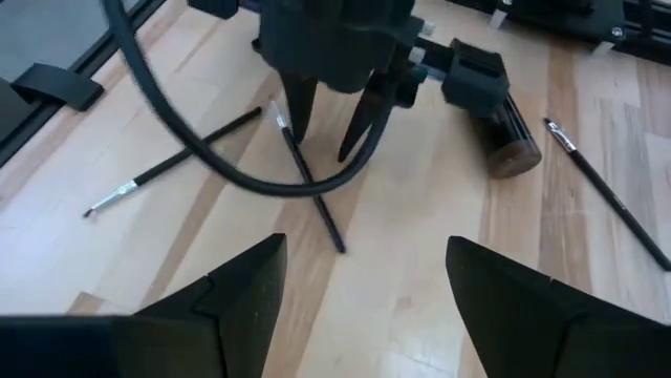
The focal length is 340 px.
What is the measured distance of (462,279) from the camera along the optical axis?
94mm

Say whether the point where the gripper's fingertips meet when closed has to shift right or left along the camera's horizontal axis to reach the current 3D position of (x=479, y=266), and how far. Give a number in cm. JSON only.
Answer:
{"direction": "right", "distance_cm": 2.6}

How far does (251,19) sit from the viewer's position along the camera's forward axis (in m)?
0.318

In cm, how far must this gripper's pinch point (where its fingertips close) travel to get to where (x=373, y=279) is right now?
11.5

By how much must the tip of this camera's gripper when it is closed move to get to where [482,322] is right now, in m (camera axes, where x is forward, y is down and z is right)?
(-0.024, 0.015, 0.026)

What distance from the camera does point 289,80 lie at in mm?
213

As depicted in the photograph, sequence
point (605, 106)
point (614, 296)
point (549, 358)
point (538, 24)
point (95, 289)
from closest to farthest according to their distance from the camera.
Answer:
point (549, 358) → point (95, 289) → point (614, 296) → point (605, 106) → point (538, 24)

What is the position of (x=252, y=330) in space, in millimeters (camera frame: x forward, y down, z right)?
(76, 31, -19)

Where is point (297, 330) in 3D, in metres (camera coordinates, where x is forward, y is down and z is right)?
(0.198, 0.082, -0.022)

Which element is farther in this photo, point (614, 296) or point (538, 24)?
point (538, 24)

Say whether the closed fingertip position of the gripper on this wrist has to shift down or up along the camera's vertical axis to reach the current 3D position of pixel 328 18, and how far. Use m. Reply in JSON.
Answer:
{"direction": "up", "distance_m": 0.081}

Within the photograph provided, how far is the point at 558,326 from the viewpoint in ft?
0.198

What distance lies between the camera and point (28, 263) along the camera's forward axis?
0.201 metres

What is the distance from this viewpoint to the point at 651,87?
32.6 centimetres

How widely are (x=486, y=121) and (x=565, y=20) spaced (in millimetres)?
173

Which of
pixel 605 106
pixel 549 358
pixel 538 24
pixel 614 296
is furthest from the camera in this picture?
pixel 538 24

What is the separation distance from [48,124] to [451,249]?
290 millimetres

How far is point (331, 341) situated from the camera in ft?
0.647

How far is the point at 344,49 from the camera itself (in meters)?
0.132

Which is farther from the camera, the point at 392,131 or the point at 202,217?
the point at 392,131

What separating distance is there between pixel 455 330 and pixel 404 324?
0.032 metres

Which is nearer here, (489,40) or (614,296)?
(614,296)

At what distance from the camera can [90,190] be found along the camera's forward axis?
0.226 meters

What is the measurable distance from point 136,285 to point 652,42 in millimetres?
493

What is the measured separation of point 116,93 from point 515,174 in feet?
1.025

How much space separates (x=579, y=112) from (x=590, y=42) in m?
0.095

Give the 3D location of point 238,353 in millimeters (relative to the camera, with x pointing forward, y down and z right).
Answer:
(69, 33, -20)
